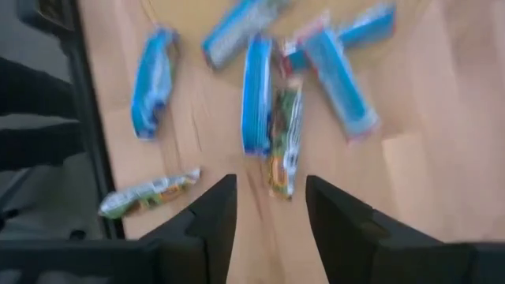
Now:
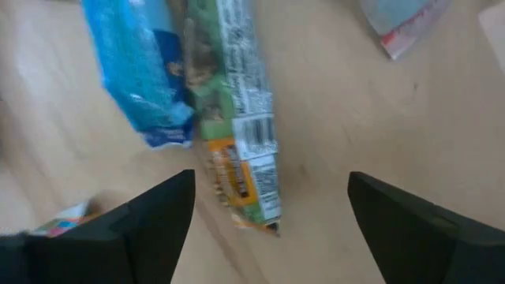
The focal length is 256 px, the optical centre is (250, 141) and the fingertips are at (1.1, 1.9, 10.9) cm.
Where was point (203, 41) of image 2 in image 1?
[282, 120]
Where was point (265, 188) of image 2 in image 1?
[290, 181]
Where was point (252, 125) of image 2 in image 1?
[291, 155]
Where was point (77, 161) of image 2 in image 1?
[198, 151]
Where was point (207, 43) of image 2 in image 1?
[283, 121]
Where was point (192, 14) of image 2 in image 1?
[282, 109]
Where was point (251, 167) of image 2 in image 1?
[287, 172]
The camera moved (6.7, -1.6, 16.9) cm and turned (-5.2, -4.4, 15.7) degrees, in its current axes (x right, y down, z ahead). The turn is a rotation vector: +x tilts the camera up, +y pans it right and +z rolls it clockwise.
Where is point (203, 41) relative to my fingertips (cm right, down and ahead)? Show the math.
Same point in image 1: (282, 120)
Lens distortion: small
With the camera's turn undone = (282, 120) rotated by (5.2, 4.4, -15.7) degrees = (292, 85)
Disparity in x = 292 − 203 = 89 px
Pixels from centre = 292 − 250 = 42 px
Depth = (focal length × move right − pixels from centre × move ahead) / disparity = (256 × 6.7 − 42 × 16.9) / 89 = (1715.2 − 709.8) / 89 = 1005.4 / 89 = 11.3 cm
Right of the camera = (x − centre x) × depth / focal length = (203 − 250) × 11.3 / 256 = -2.1 cm
Down from the camera = (y − centre y) × depth / focal length = (41 − 141) × 11.3 / 256 = -4.4 cm
Offset = (right, down, depth) − fingertips = (-2.1, -4.4, 11.3) − (1.1, 1.9, 10.9) = (-3.2, -6.3, 0.4) cm
Between the fingers? no
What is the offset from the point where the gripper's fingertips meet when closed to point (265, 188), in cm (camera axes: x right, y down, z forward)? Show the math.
Same point in image 1: (290, 181)
Lens distortion: small
With the camera's turn undone = (290, 181) rotated by (5.2, 4.4, -15.7) degrees = (316, 143)
Disparity in x = 316 − 265 = 51 px
Pixels from centre = 316 − 250 = 66 px
Depth = (focal length × move right − pixels from centre × move ahead) / disparity = (256 × 6.7 − 66 × 16.9) / 51 = (1715.2 − 1115.4) / 51 = 599.8 / 51 = 11.8 cm
Right of the camera = (x − centre x) × depth / focal length = (265 − 250) × 11.8 / 256 = 0.7 cm
Down from the camera = (y − centre y) × depth / focal length = (188 − 141) × 11.8 / 256 = 2.2 cm
Offset = (right, down, depth) − fingertips = (0.7, 2.2, 11.8) − (1.1, 1.9, 10.9) = (-0.4, 0.3, 0.9) cm
Between the fingers? maybe
